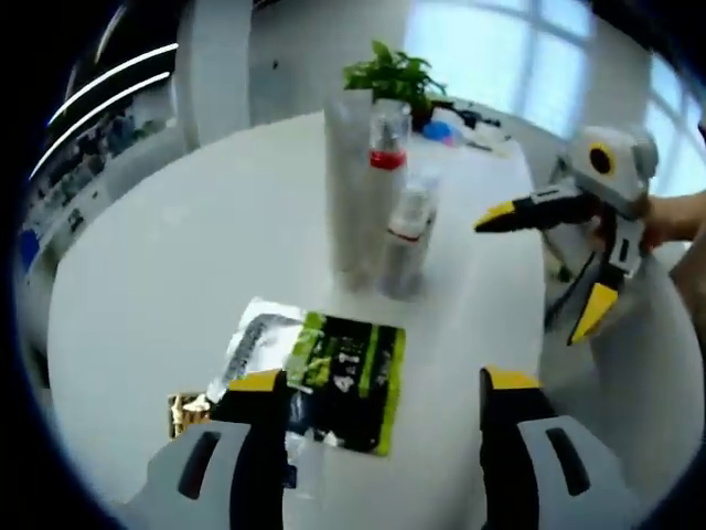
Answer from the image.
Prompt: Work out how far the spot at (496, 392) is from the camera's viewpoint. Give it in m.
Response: 0.076

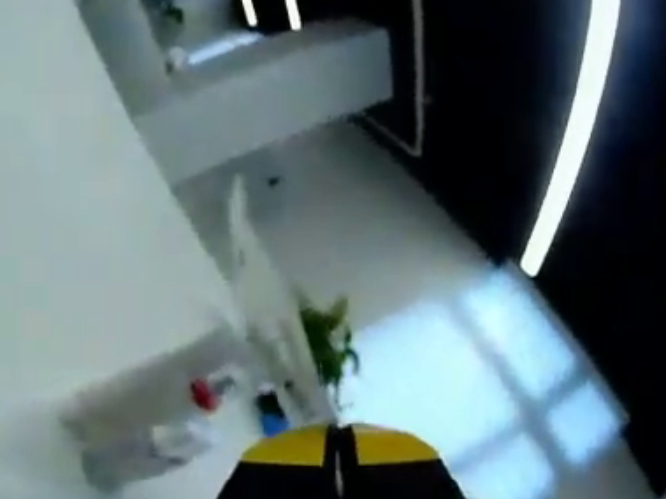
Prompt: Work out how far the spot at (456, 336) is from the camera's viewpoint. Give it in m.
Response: 2.407

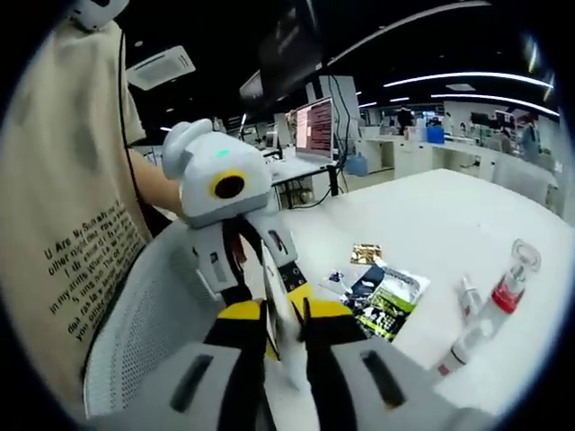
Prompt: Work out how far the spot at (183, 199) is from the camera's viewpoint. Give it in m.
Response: 0.127

